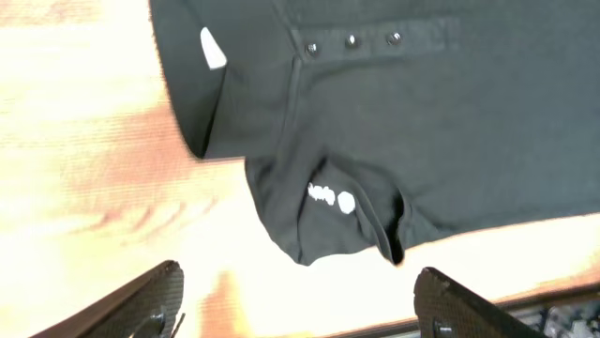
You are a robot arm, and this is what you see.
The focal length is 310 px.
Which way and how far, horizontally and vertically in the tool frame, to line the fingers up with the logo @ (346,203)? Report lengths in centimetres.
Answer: 4.9 centimetres right and 10.3 centimetres down
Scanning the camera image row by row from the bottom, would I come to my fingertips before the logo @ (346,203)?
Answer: yes
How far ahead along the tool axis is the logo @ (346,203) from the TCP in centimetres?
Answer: 20.7 centimetres
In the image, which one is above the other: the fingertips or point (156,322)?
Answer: the fingertips
